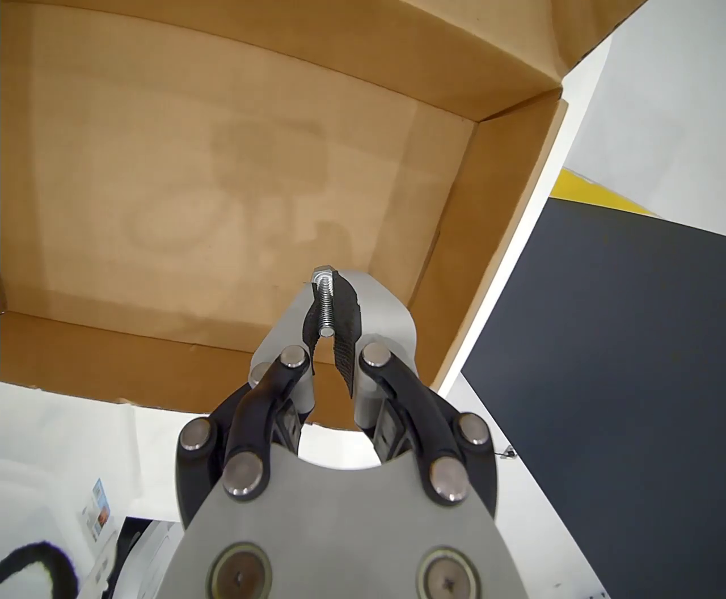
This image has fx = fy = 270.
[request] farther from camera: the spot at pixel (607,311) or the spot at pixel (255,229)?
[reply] The spot at pixel (607,311).
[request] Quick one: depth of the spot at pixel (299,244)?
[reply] Around 19.1 cm.
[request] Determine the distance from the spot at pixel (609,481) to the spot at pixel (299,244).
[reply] Around 85.0 cm.
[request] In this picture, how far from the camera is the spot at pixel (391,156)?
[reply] Around 17.2 cm.
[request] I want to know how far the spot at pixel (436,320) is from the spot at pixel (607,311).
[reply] Around 76.3 cm.
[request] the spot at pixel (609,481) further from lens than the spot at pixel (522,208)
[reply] Yes.
